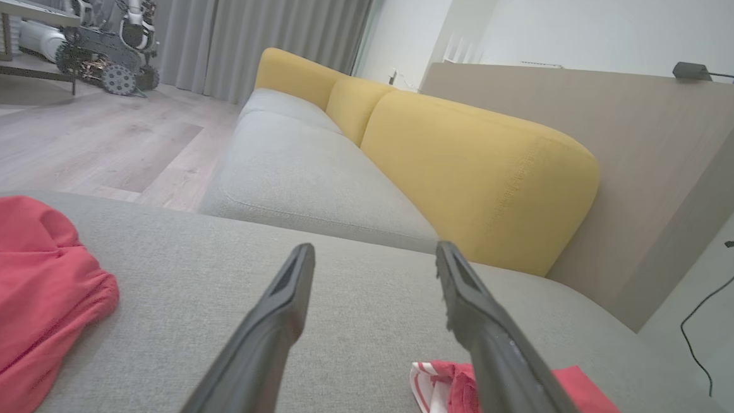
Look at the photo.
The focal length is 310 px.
**Question:** Depth comparison between the spot at (554, 158) and the spot at (33, 164): which is farther?
**Answer:** The spot at (33, 164), it's more distant.

**Question:** Please report the distance between the lens and the spot at (148, 86).
**Answer:** Roughly 253.2 cm from the viewpoint.

**Question:** How far away from the viewer does the spot at (108, 132) sit?
**Answer:** Estimated at 153.6 cm.

